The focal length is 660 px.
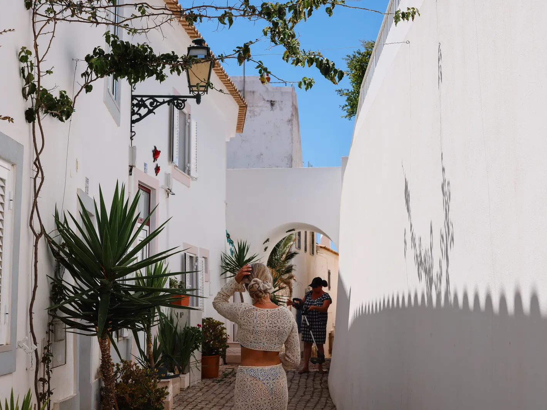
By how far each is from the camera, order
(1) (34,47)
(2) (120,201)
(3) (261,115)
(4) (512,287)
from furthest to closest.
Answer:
(3) (261,115), (2) (120,201), (1) (34,47), (4) (512,287)

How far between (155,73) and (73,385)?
115 inches

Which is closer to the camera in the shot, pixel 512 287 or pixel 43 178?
pixel 512 287

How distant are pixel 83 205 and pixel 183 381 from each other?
582 centimetres

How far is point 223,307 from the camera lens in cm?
475

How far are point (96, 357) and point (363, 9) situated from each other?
15.2 ft

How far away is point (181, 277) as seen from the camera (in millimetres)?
12113

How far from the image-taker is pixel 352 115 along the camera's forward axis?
61.9 ft

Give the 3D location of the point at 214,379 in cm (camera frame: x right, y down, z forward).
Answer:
(-106, 314, 1194)

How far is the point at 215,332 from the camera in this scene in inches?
495

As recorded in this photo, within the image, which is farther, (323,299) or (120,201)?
(323,299)

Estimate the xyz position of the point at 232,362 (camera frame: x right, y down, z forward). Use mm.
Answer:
(-905, 3504, 14781)

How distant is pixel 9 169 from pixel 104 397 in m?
2.69

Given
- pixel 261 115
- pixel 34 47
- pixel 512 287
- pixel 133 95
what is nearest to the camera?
pixel 512 287

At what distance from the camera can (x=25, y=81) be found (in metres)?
4.66

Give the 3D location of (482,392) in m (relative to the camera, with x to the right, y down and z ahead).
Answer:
(0.98, 0.88, 3.10)

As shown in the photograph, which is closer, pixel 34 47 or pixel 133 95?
pixel 34 47

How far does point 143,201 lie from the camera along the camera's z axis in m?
10.5

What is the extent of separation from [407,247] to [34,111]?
9.74ft

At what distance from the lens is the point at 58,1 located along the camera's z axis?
5080 millimetres

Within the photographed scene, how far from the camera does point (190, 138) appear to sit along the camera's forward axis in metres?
12.8

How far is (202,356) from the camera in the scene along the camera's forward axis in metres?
12.1

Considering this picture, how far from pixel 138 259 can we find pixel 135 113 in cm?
225
